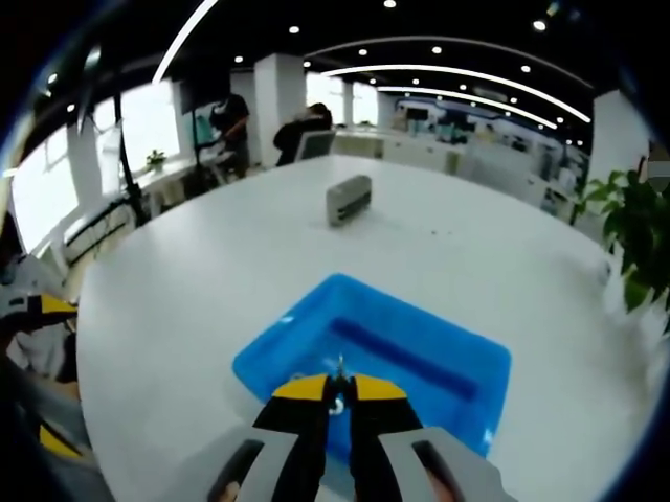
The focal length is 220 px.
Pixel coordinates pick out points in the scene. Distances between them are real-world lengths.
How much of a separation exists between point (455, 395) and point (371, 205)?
0.40m

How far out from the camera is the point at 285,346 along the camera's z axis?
165mm

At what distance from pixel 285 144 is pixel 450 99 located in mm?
4815

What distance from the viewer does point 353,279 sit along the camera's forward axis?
192mm

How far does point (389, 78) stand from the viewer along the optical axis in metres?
4.21

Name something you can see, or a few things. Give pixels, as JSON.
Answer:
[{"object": "tweezers", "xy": [339, 362]}]

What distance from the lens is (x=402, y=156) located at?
2.30 metres

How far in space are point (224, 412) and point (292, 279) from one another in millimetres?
179

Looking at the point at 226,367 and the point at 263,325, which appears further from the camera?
the point at 263,325

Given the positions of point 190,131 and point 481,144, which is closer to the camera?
point 481,144

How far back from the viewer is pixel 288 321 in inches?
6.43

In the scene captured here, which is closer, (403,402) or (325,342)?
(403,402)

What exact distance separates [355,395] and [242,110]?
268.3 centimetres

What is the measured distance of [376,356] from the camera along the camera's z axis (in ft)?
0.61

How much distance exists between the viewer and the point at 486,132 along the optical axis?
3.44 meters

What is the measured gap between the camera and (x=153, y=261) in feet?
1.04

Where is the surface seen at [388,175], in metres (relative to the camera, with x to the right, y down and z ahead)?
(0.172, -0.307, 0.693)

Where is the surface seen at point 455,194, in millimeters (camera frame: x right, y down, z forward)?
(349, -213, 567)
